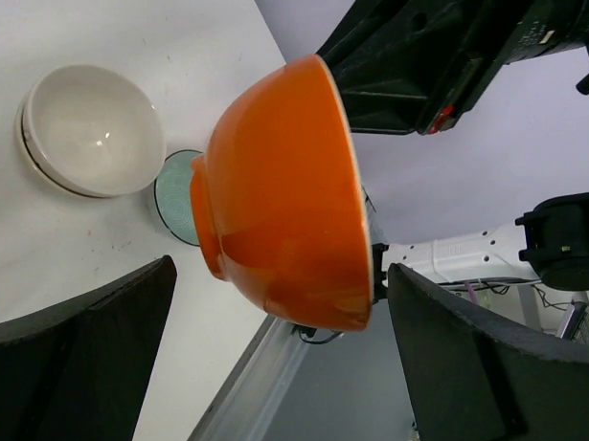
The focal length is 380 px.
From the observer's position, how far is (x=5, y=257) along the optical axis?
0.32 metres

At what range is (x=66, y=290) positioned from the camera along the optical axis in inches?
14.05

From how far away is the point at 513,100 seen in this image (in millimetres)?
625

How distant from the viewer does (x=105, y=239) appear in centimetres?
39.6

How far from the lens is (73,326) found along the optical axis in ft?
0.27

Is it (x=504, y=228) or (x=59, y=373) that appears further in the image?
(x=504, y=228)

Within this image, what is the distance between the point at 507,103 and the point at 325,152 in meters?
0.66

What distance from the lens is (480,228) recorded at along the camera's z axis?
0.80 m

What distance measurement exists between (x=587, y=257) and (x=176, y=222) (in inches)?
17.47

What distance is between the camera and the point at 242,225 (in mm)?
122

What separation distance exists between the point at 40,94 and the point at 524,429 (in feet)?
1.20

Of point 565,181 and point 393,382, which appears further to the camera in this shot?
point 393,382

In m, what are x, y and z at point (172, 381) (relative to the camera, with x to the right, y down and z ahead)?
(-0.139, 0.184, 0.425)

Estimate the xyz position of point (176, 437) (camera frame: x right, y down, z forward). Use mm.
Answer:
(-133, 245, 415)

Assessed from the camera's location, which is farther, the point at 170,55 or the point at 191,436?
the point at 170,55

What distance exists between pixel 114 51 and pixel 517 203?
2.391ft

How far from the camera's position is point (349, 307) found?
122 mm

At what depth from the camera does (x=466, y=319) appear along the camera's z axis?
0.288 ft

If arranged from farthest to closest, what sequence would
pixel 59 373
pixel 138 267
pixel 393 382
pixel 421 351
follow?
1. pixel 393 382
2. pixel 138 267
3. pixel 421 351
4. pixel 59 373

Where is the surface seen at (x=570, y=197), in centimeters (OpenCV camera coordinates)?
(31.1, -2.6, 41.8)

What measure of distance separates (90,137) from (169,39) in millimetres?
207

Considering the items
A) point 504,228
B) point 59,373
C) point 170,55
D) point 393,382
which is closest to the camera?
point 59,373

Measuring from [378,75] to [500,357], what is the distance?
0.15 meters
